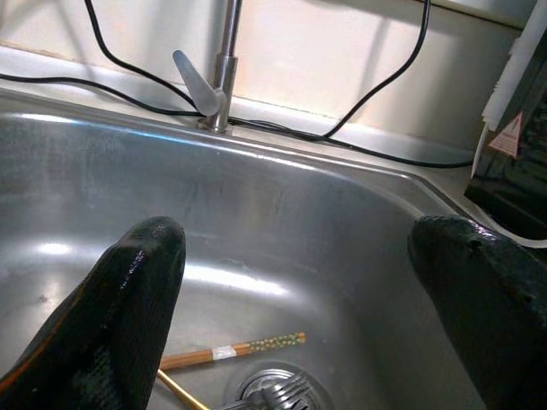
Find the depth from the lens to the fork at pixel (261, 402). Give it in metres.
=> Around 0.319 m.
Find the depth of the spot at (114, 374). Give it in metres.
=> Around 0.061 m.
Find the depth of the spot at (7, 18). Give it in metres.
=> Around 0.442 m.
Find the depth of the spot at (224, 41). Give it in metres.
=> Around 0.397 m.
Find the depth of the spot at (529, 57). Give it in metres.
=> Around 0.356 m.
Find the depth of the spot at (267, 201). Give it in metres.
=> Around 0.393 m.
